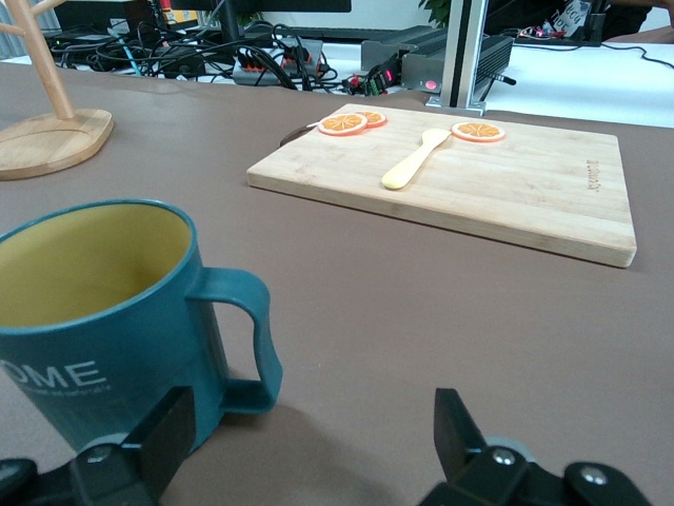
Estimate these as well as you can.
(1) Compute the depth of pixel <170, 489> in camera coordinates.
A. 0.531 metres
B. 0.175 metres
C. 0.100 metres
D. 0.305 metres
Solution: B
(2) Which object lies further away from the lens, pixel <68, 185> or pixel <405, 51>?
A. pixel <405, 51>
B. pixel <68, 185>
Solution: A
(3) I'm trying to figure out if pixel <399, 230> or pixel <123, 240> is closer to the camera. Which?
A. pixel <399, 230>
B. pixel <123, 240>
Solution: B
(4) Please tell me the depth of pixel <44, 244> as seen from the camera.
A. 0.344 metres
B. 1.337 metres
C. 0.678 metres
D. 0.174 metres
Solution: D
